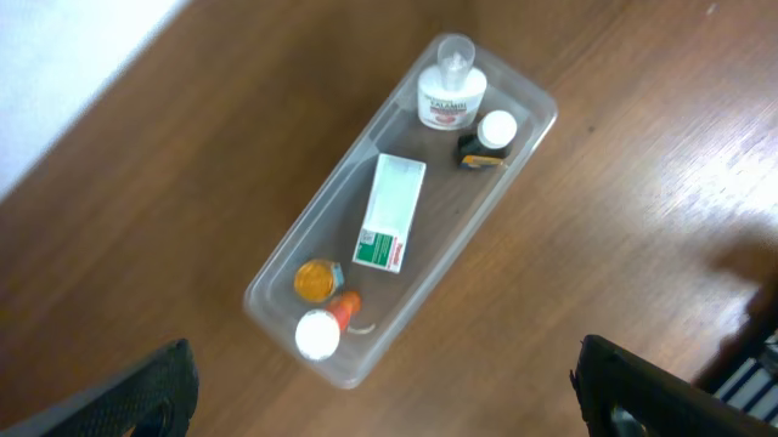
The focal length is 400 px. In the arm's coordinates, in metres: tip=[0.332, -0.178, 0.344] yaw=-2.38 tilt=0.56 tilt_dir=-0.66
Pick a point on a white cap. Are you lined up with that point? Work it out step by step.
White cap: pixel (499, 126)
Spot straight below the gripper: (419, 279)
Error right in the picture ~ 0.070 m
Error up in the picture ~ 0.134 m
Picture right, in the arm's axes = (cos(yaw), sin(yaw)) = (cos(-2.38), sin(-2.38)) = (-0.724, -0.690)
Picture up, in the arm's axes = (-sin(yaw), cos(yaw)) = (0.690, -0.724)
Move = error right * picture right + error up * picture up = 0.070 * (-0.724, -0.690) + 0.134 * (0.690, -0.724) = (0.042, -0.145) m
Goal = tip + move = (0.332, -0.178) + (0.042, -0.145) = (0.374, -0.323) m
Distance to move = sqrt(0.042**2 + (-0.145)**2) = 0.151 m
Lined up (within 0.02 m)? 0.151 >= 0.02, so no
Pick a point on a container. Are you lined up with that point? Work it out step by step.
Container: pixel (460, 196)
Spot straight below the gripper: (419, 279)
Error right in the picture ~ 0.047 m
Error up in the picture ~ 0.094 m
Picture right, in the arm's axes = (cos(yaw), sin(yaw)) = (cos(-2.38), sin(-2.38)) = (-0.724, -0.690)
Picture up, in the arm's axes = (-sin(yaw), cos(yaw)) = (0.690, -0.724)
Move = error right * picture right + error up * picture up = 0.047 * (-0.724, -0.690) + 0.094 * (0.690, -0.724) = (0.031, -0.100) m
Goal = tip + move = (0.332, -0.178) + (0.031, -0.100) = (0.363, -0.278) m
Distance to move = sqrt(0.031**2 + (-0.100)**2) = 0.105 m
Lined up (within 0.02 m)? 0.105 >= 0.02, so no
